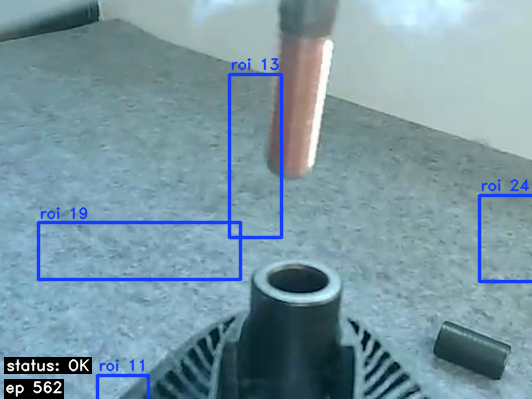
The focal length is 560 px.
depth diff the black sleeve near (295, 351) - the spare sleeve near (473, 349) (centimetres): -14.5
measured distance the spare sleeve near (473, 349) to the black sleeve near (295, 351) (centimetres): 17.7
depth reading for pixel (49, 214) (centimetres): 38.0
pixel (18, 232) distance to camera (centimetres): 36.4
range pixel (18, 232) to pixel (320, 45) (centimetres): 31.6
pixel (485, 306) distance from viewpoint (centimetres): 30.5
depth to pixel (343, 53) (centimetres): 53.9
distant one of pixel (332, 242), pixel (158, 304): pixel (332, 242)
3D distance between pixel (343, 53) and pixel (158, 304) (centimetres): 33.2
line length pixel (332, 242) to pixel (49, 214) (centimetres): 18.6
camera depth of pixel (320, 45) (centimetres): 9.7
